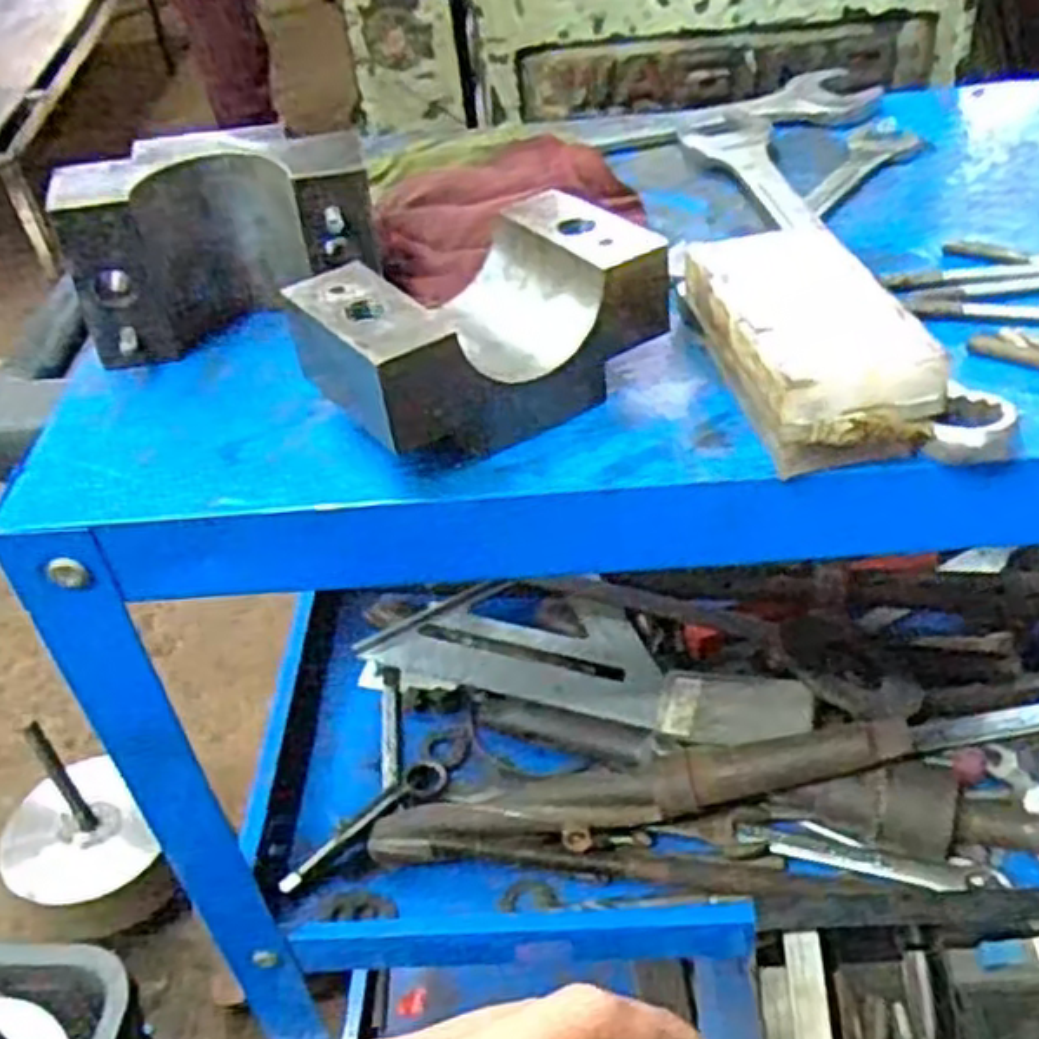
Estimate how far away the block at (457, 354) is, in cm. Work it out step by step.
Opposite edges: (308, 378), (670, 246)
Real size ≈ 14.7 cm
Size in pixels = √((670 - 308)² + (378 - 246)²) = 385 px
Focal length ≈ 1100 px
Depth = focal length · real size / size in pixels = 1100 · 14.7 / 385 = 42.0 cm
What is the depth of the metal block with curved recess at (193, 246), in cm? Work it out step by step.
Opposite edges: (67, 276), (366, 172)
Real size ≈ 13.6 cm
Size in pixels = √((366 - 67)² + (276 - 172)²) = 317 px
Depth = focal length · real size / size in pixels = 1100 · 13.6 / 317 = 47.2 cm
